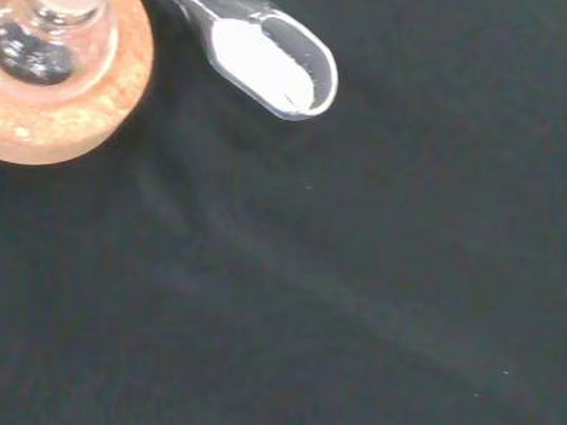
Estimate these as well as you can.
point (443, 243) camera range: 384 millimeters
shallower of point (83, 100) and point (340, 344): point (83, 100)
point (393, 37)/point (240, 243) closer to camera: point (240, 243)
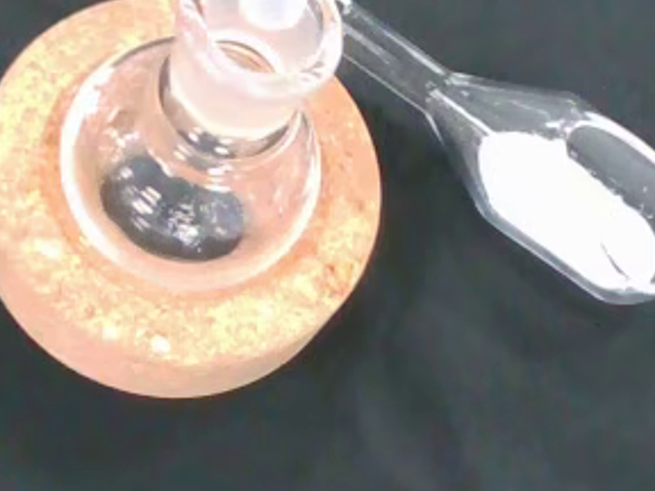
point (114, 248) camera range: 270 millimeters
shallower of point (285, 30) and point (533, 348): point (285, 30)
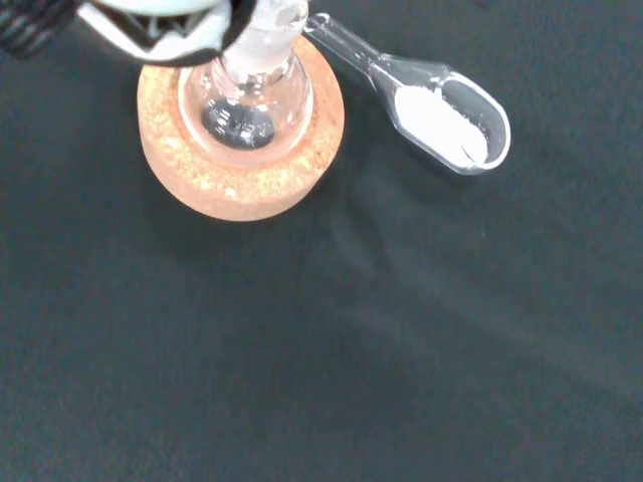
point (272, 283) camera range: 251 millimeters
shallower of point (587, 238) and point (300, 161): point (300, 161)
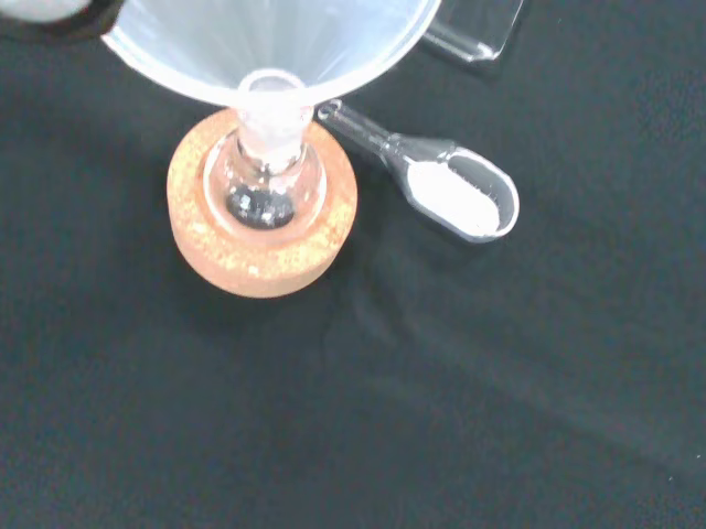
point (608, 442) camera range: 312 millimeters
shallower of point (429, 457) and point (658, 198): point (429, 457)
